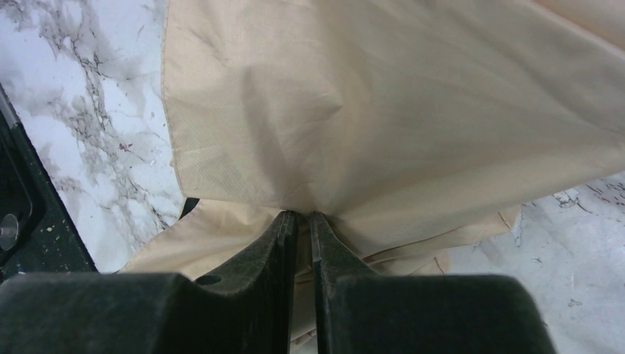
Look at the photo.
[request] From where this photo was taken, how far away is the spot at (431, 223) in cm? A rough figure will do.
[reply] The spot at (431, 223) is at a depth of 12 cm.
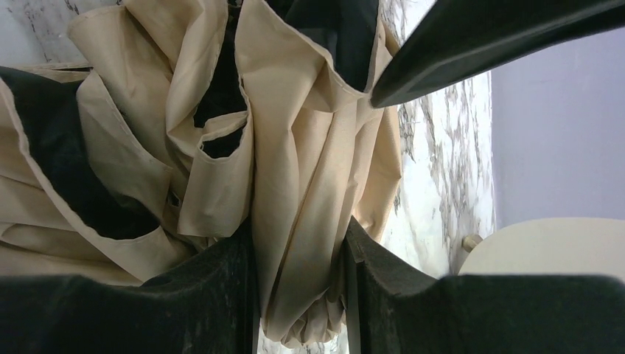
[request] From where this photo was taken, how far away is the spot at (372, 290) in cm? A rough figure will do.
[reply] The spot at (372, 290) is at a depth of 6 cm.
